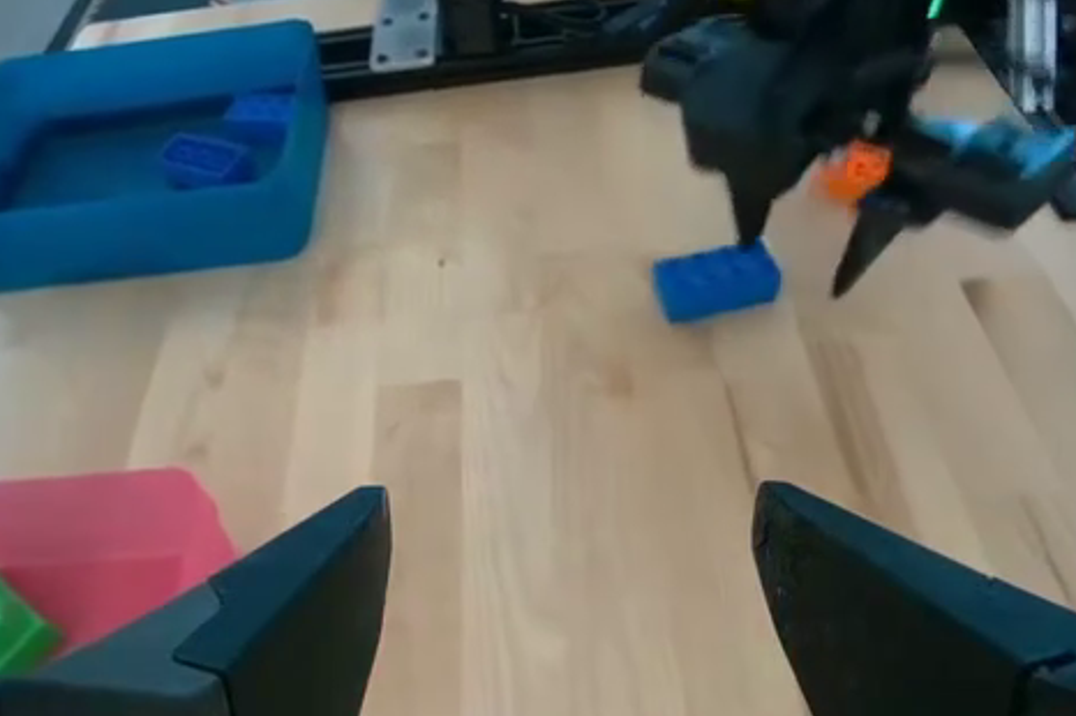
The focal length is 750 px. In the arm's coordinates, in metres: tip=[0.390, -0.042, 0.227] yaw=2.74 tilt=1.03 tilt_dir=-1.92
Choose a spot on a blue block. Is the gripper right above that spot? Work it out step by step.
Blue block: pixel (716, 280)
Going straight down, the gripper lands: below the image
Error right in the image: about 0.088 m
Error up in the image: about 0.254 m
Image right, in the arm's axes = (cos(yaw), sin(yaw)) = (cos(2.74), sin(2.74)) = (-0.920, 0.391)
Image up, in the arm's axes = (-sin(yaw), cos(yaw)) = (-0.391, -0.920)
Move = error right * image right + error up * image up = 0.088 * (-0.920, 0.391) + 0.254 * (-0.391, -0.920) = (-0.180, -0.199) m
Target = tip + move = (0.390, -0.042) + (-0.180, -0.199) = (0.210, -0.241) m
Distance to move = sqrt((-0.180)^2 + (-0.199)^2) = 0.268 m
Lined up (within 0.02 m)? 0.268 >= 0.02, so no
